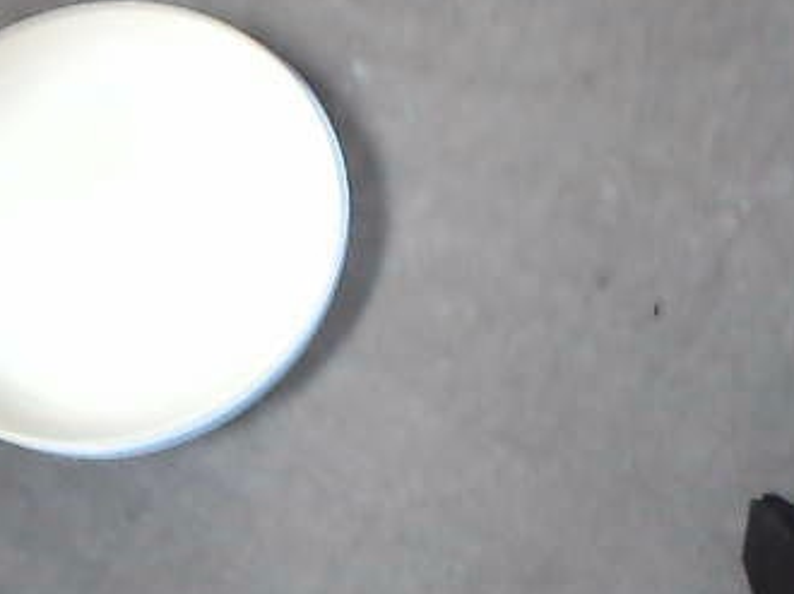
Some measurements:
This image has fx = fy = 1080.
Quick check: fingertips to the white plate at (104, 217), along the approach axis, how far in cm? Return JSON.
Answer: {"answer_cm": 34.8}
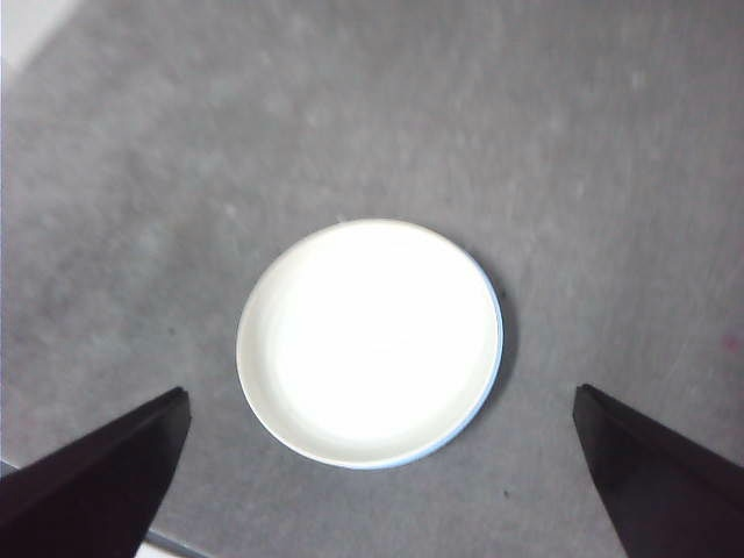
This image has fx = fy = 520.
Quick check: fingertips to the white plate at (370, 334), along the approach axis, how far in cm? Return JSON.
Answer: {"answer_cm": 28.0}
